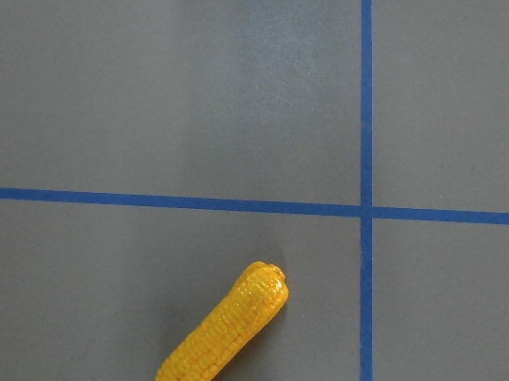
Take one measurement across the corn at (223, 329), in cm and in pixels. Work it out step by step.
True size ≈ 3.4 cm
Endpoints: (208, 316), (242, 346)
Size in pixels = √((242 − 208)² + (346 − 316)²) = 45 px
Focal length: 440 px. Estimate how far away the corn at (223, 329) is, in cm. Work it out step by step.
Distance = focal length × true size / size in pixels = 440 × 3.4 / 45 = 33.2 cm
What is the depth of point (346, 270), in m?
0.371
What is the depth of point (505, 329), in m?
0.357
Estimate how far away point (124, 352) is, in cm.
36.2
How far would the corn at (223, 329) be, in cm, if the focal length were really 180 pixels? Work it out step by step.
Distance = focal length × true size / size in pixels = 180 × 3.4 / 45 = 13.6 cm
